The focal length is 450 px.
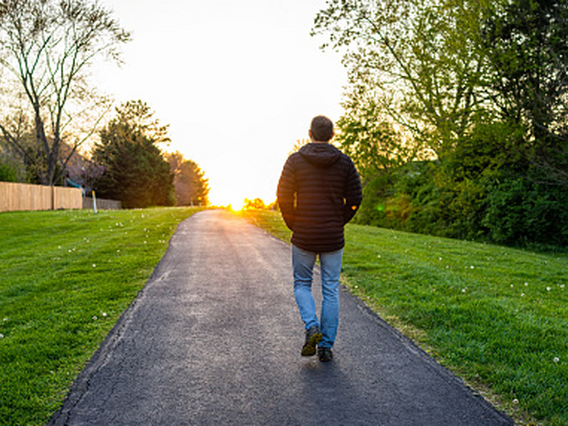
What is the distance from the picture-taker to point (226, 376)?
13.1ft

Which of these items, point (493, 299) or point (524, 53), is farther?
point (524, 53)

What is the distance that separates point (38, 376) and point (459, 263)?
8.93m

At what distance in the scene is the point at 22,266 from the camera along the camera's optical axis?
10.0 meters

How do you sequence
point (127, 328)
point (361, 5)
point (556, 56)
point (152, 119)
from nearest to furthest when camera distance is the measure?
point (127, 328) → point (556, 56) → point (361, 5) → point (152, 119)

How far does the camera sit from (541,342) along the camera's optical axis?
4.85 m

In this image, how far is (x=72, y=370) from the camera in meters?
4.13

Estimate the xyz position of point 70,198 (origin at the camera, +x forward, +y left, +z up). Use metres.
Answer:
(36.53, 17.23, 1.19)

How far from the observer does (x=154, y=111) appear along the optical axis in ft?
230

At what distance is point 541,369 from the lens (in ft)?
13.5

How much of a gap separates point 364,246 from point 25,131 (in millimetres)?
36812

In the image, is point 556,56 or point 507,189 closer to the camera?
point 556,56

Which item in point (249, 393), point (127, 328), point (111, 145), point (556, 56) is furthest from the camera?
point (111, 145)

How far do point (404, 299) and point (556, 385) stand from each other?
116 inches

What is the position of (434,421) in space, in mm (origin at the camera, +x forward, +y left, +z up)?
(3221, -1077, -1493)

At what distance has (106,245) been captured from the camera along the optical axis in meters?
12.3

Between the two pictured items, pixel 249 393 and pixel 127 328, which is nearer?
pixel 249 393

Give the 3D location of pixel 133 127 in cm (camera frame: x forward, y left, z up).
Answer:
(6442, 2143, 1215)

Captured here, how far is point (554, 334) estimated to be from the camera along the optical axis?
16.9ft

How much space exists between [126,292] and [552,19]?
18338mm

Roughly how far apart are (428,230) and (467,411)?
21.3 m

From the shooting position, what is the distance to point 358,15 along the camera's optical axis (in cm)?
2389

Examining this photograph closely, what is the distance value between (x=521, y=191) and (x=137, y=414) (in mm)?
18712
